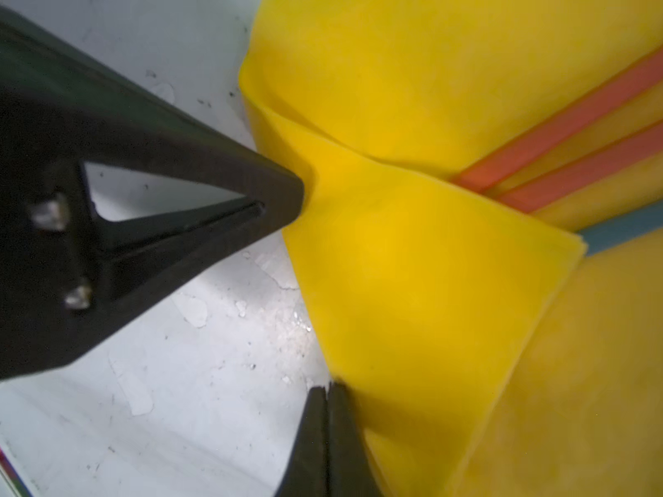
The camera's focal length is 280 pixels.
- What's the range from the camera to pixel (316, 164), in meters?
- 0.095 m.
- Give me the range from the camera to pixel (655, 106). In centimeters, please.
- 7.5 cm.
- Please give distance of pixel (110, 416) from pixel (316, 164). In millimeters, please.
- 140 mm.
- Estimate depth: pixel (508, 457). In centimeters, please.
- 9.4 cm.
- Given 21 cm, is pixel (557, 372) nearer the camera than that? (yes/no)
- Yes.
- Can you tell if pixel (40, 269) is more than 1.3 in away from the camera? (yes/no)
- Yes.
